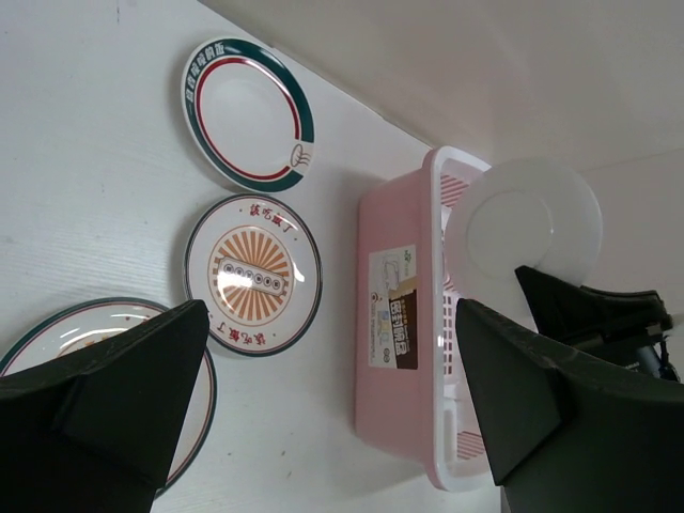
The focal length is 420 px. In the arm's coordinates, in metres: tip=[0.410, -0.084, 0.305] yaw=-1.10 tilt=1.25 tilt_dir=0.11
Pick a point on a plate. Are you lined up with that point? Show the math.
Plate: pixel (246, 106)
Spot straight below the gripper: (91, 332)
Offset right in the image ≈ 0.128 m
Offset up in the image ≈ 0.259 m
Image right, in the arm's axes = (cos(yaw), sin(yaw)) = (cos(-1.10), sin(-1.10)) = (0.454, -0.891)
Image up, in the arm's axes = (-sin(yaw), cos(yaw)) = (0.891, 0.454)
Move = offset right × image right + offset up × image up = 0.128 × (0.454, -0.891) + 0.259 × (0.891, 0.454) = (0.289, 0.004) m
New position = tip + move = (0.410, -0.084) + (0.289, 0.004) = (0.699, -0.080) m
Distance to move = √(0.289² + 0.004²) = 0.289 m
Lined up (within 0.02 m)? 0.289 ≥ 0.02, so no
